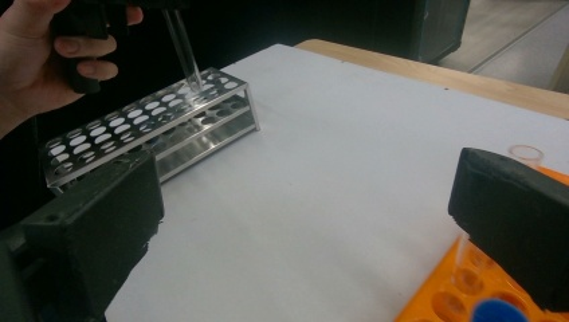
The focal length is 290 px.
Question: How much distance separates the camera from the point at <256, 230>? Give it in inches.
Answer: 11.4 inches

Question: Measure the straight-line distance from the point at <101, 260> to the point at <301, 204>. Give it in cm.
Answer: 25.3 centimetres

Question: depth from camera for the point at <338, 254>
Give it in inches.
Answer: 10.1 inches

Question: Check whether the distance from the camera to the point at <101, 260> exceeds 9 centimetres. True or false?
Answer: false

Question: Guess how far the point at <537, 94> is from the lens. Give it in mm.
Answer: 419 millimetres

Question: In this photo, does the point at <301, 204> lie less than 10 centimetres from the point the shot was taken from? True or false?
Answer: false

